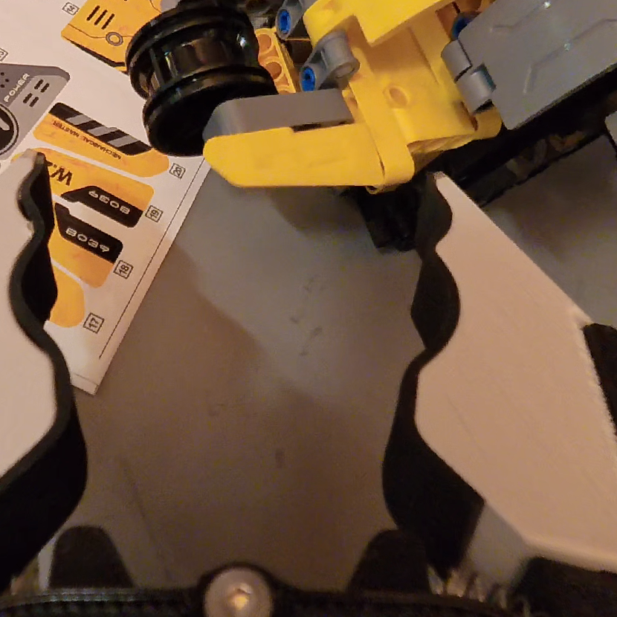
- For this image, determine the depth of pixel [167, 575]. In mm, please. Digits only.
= 149
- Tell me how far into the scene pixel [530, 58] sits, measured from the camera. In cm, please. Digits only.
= 11.5
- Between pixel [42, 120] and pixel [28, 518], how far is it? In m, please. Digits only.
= 0.138
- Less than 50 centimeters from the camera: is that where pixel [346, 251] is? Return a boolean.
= True
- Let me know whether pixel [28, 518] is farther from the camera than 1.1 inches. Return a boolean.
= True
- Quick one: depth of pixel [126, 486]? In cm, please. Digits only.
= 15.0
